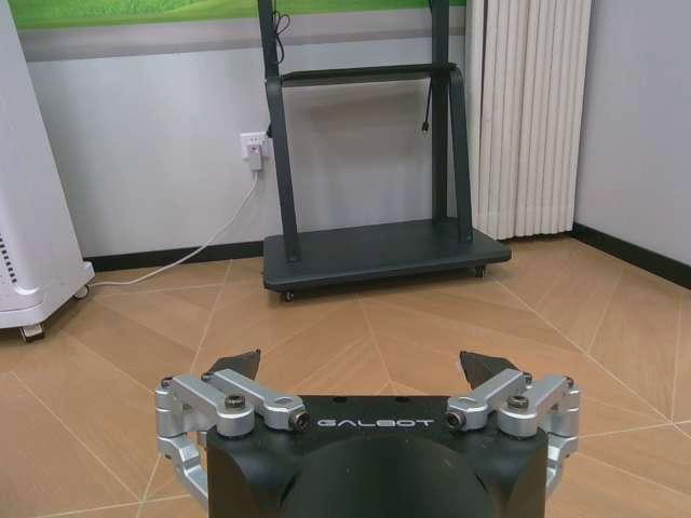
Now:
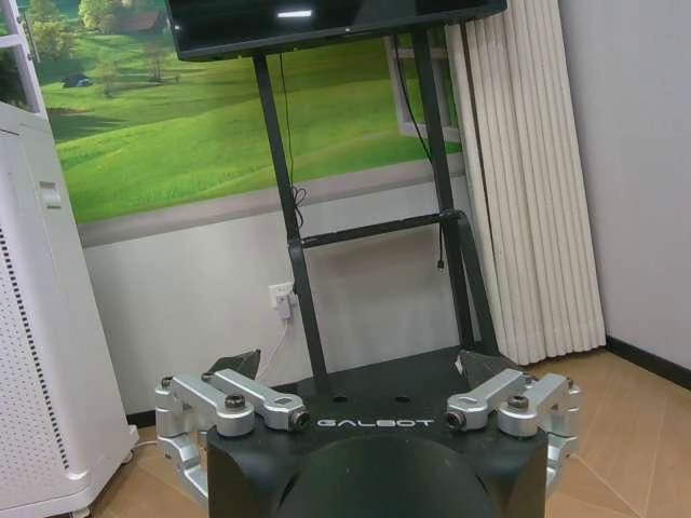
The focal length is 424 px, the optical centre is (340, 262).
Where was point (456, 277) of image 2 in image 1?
[438, 142]
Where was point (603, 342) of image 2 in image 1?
[569, 228]
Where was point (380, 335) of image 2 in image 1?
[353, 199]
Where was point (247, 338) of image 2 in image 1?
[214, 188]
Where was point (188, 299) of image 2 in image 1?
[150, 138]
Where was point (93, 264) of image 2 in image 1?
[39, 82]
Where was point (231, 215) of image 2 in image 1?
[202, 45]
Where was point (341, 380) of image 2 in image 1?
[310, 237]
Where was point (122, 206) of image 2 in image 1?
[72, 15]
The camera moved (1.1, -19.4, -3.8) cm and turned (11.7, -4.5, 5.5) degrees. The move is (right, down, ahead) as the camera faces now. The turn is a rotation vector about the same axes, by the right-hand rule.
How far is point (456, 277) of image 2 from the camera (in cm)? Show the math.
Same point in image 1: (438, 142)
Lens distortion: small
Without the rotation = (438, 142) rotated by (-11.7, 4.5, -5.5) degrees = (462, 220)
Disparity in y = 220 - 277 = -57 px
Pixels from centre = 220 - 262 = -42 px
Depth = (focal length * move down - pixels from centre * move ahead) / disparity = (424 * (-19.4) - (-42) * (-3.8)) / (-57) = (-8225.6 - 159.6) / (-57) = -8385.2 / (-57) = 147.1 cm
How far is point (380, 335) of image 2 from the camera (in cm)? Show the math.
Same point in image 1: (353, 199)
Lens distortion: small
Without the rotation = (353, 199) rotated by (-11.7, 4.5, -5.5) degrees = (384, 283)
Disparity in y = 283 - 335 = -52 px
Pixels from centre = 283 - 262 = 21 px
Depth = (focal length * move down - pixels from centre * move ahead) / disparity = (424 * (-19.4) - 21 * (-3.8)) / (-52) = (-8225.6 - (-79.8)) / (-52) = -8145.8 / (-52) = 156.7 cm
